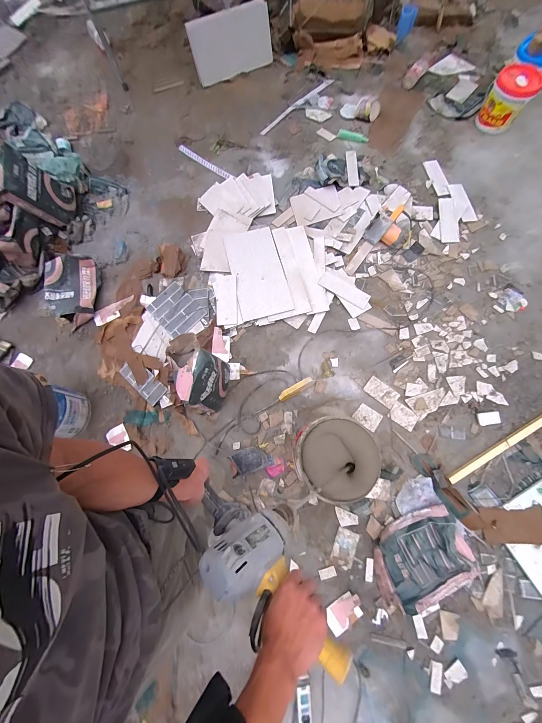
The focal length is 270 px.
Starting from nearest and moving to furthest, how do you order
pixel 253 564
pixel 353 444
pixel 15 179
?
pixel 253 564 → pixel 353 444 → pixel 15 179

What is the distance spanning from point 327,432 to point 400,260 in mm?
1168

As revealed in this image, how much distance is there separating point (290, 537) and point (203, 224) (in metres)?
1.881

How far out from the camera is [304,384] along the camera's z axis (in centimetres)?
140.9

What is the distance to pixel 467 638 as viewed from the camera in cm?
114.9

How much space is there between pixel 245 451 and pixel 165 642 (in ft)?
2.813

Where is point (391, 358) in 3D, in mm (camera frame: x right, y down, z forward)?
(658, -15, 1469)

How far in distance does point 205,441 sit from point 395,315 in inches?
49.42

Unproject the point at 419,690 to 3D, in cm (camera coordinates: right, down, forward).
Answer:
(61.6, 136.0, 111.4)

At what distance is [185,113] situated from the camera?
6.588 ft

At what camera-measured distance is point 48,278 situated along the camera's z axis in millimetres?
1567

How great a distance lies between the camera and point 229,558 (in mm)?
456

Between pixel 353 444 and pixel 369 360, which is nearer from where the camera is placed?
pixel 353 444

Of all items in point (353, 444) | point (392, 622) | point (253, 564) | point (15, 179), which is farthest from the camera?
point (15, 179)

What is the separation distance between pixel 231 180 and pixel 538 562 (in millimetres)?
2639

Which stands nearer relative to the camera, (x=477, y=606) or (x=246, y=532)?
(x=246, y=532)

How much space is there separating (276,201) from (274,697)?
2031 millimetres

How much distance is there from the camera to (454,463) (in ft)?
4.316

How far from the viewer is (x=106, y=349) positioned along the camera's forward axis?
1578 millimetres

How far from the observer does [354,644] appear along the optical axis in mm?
1153

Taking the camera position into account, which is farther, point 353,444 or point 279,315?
point 279,315

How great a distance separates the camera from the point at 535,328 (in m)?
1.461

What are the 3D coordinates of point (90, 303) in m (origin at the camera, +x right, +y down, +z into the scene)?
(-1.100, -0.353, 1.642)
